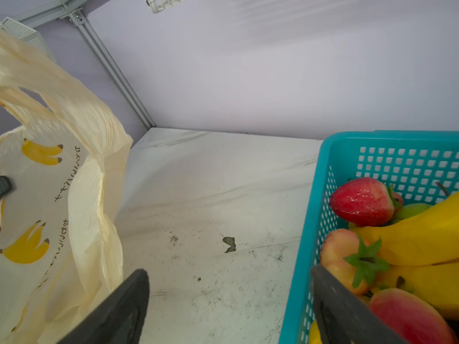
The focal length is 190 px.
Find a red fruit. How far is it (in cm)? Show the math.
Location: (361, 202)
Opposite edges: (337, 214), (388, 193)
Apparent size = √((388 − 337)² + (214 − 193)²) = 55 px
True size ≈ 6.5 cm
Distance from the camera = focal length × true size ÷ apparent size = 190 × 6.5 ÷ 55 = 22.5 cm
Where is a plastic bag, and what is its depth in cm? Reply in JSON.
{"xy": [24, 231], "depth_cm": 22.9}
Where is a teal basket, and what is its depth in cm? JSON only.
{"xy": [410, 159], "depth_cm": 25.4}
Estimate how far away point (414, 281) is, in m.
0.173
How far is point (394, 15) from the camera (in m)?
0.264
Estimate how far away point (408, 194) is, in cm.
27.7
